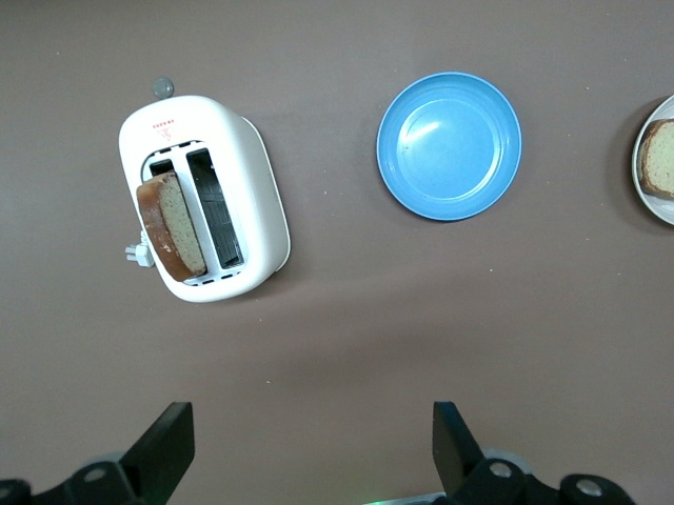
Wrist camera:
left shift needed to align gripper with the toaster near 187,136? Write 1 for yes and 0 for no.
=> 1
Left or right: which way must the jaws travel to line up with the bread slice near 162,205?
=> Left
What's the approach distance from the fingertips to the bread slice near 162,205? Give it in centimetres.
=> 22.1 cm
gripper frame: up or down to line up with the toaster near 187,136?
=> Up
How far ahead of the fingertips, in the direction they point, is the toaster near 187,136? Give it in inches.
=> 10.8 in
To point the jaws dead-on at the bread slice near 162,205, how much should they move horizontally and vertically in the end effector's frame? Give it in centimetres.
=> 15.5 cm left; 9.1 cm up
